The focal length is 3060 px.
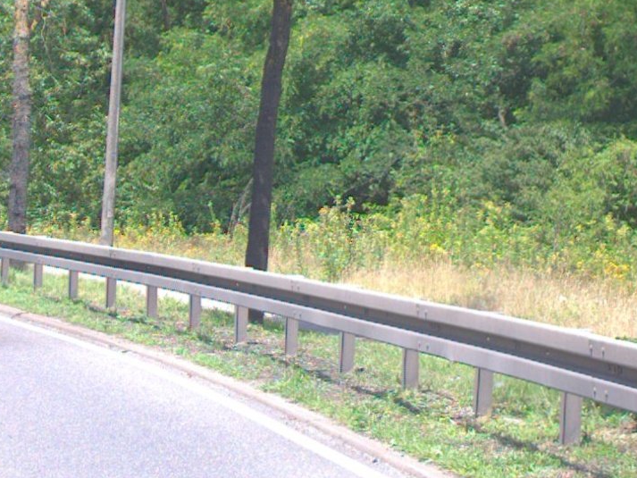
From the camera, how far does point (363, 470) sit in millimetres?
16173

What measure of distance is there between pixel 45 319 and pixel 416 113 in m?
27.3

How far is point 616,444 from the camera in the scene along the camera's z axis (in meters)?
16.5

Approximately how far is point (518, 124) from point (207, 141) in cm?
635

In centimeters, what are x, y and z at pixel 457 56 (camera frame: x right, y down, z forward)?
(258, -335, 5694)

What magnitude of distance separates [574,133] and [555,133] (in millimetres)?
880

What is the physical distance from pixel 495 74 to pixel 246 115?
480 centimetres

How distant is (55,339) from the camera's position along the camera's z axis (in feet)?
92.5

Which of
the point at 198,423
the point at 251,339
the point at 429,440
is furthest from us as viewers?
the point at 251,339

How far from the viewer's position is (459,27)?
5749 cm

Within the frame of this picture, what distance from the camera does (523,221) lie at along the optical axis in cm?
4560

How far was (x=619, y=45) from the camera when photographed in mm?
51582

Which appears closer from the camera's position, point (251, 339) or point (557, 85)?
point (251, 339)

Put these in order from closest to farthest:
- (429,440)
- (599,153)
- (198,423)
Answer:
(429,440), (198,423), (599,153)

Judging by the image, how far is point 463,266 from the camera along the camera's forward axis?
3746cm

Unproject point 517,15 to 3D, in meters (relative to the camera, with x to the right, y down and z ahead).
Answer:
(3.65, -4.06, 56.42)

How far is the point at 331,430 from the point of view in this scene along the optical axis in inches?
730

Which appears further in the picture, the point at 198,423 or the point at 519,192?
the point at 519,192

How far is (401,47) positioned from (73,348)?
107 feet

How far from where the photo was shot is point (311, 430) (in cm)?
1879

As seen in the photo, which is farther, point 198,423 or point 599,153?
point 599,153

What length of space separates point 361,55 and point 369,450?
41.3 meters

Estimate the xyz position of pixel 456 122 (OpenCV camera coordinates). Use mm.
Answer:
(2619, -2174, 58133)
